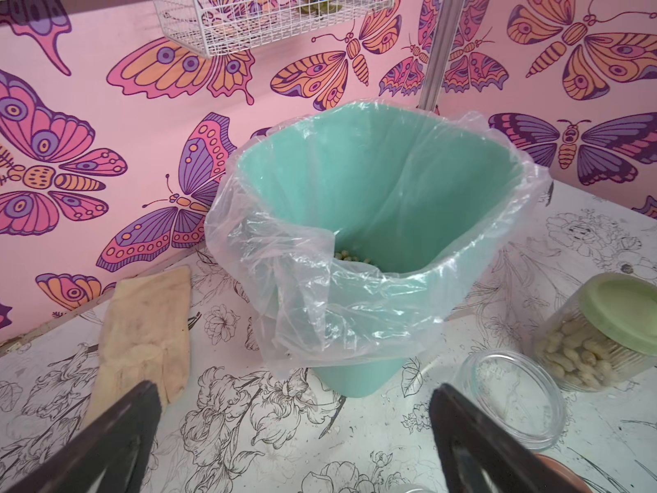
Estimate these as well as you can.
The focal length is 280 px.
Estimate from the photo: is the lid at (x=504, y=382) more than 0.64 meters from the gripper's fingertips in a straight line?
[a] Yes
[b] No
[b]
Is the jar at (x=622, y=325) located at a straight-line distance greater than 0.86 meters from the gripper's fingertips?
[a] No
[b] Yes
[a]
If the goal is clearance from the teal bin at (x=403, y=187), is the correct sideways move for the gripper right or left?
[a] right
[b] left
[b]
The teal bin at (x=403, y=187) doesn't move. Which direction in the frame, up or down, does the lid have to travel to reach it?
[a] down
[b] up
[b]
